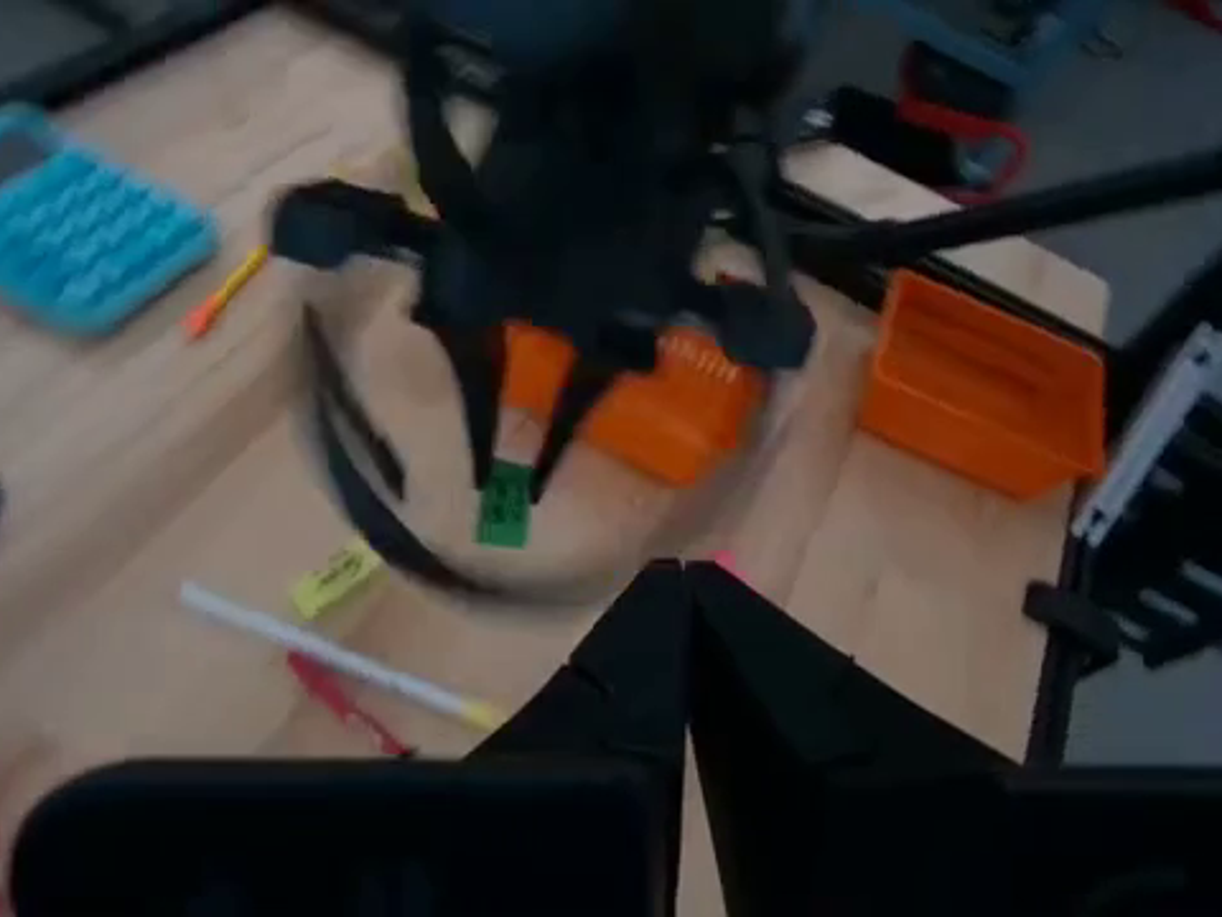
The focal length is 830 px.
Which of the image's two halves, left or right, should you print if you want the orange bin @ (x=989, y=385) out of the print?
left

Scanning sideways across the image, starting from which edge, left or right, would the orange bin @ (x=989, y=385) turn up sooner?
right

